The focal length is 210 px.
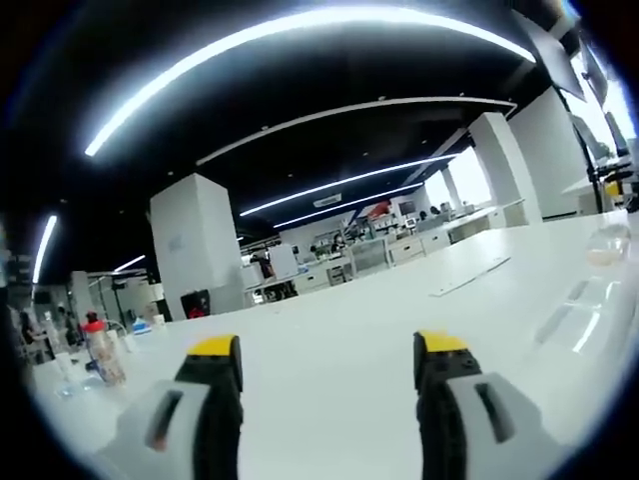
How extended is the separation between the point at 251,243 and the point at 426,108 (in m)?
4.63

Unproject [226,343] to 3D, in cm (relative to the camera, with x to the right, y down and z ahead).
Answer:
(-5.0, 5.3, 8.9)

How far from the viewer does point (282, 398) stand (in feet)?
0.76

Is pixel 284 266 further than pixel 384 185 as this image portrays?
No

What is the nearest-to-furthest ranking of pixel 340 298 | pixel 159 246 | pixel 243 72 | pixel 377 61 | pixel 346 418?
pixel 346 418 < pixel 340 298 < pixel 243 72 < pixel 377 61 < pixel 159 246

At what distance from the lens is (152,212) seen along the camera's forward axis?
2594 mm

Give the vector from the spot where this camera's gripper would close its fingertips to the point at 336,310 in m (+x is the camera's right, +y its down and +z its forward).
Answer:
(0.040, 0.171, 0.504)

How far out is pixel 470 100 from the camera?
2.39 m

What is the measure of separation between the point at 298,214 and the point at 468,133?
4678 mm

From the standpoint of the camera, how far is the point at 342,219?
475.4 centimetres

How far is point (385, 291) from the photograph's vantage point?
662 mm

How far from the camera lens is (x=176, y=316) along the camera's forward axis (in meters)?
2.45

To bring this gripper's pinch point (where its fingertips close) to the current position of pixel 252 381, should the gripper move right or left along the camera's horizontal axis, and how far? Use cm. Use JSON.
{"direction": "left", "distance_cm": 12.6}

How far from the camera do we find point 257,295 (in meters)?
3.04

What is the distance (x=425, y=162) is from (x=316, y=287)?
14.164ft

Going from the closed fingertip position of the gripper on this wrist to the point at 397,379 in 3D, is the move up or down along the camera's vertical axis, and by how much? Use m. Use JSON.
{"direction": "down", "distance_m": 0.129}

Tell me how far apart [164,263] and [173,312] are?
0.76 m

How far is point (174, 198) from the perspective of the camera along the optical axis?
2574 millimetres

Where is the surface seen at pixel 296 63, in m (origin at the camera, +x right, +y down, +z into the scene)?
(-0.287, -1.750, 1.548)

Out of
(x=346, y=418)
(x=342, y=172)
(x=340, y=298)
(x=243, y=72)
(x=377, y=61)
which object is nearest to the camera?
(x=346, y=418)

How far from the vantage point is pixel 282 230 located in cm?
478.4

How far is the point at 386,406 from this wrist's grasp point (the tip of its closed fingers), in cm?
15.8

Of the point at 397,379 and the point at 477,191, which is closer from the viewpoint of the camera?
the point at 397,379

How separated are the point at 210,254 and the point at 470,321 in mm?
2868

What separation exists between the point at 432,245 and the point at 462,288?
2.18 meters

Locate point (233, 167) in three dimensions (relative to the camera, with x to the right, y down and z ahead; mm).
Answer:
(-1474, -1148, 3026)

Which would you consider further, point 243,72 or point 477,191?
point 477,191
